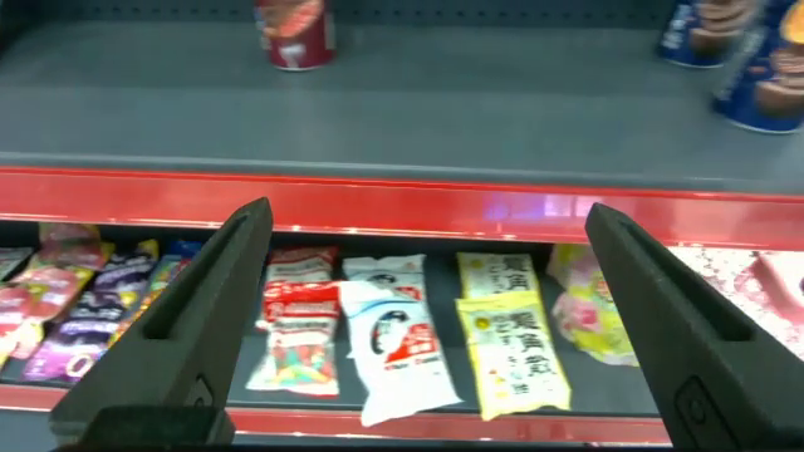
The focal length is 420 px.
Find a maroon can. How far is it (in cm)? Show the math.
Pixel: (294, 20)
Endpoints: (263, 35), (333, 35)
Size in the image = 333 - 263 = 70 px
Actual size: about 6.3 cm
Depth = focal length * actual size / size in the image = 420 * 6.3 / 70 = 37.8 cm
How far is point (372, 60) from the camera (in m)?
0.404
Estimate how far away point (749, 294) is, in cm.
50.5
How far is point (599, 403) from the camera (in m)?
0.563
